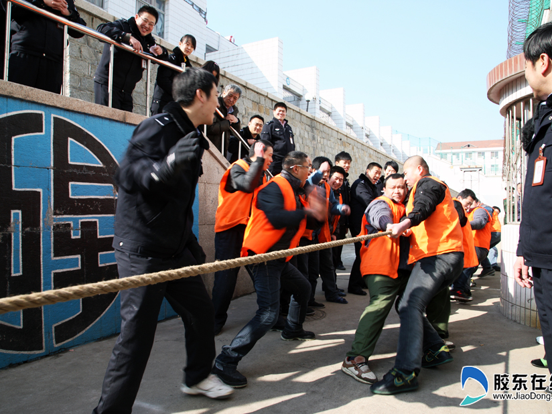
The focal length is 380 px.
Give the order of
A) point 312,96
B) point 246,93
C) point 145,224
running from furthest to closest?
point 312,96 > point 246,93 > point 145,224

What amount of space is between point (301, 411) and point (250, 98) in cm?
795

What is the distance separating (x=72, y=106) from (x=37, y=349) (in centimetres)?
208

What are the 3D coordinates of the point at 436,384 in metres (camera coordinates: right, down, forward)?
(1.21, 1.34, 2.84)

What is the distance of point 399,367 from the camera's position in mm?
2704

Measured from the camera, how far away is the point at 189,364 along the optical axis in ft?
8.35

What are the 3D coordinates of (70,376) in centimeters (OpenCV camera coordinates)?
(-153, 126, 281)

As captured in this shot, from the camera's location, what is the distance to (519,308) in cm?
445

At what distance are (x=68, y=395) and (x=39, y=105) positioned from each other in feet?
7.48

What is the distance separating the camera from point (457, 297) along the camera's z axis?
560 centimetres

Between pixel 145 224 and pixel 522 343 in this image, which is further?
pixel 522 343

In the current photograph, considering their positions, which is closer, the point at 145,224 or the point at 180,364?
the point at 145,224

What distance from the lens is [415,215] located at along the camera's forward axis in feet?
9.54

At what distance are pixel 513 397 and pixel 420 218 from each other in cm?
140

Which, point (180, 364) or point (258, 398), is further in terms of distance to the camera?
point (180, 364)

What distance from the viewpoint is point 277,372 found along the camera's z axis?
303 centimetres

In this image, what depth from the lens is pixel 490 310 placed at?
5.09 meters

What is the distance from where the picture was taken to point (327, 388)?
2.77m

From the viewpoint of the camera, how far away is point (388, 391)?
2650mm

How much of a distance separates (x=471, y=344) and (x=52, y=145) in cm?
432

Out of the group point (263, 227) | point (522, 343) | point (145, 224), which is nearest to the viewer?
point (145, 224)

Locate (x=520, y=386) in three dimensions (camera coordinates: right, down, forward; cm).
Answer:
(182, 134, 281)

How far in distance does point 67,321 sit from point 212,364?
5.00ft
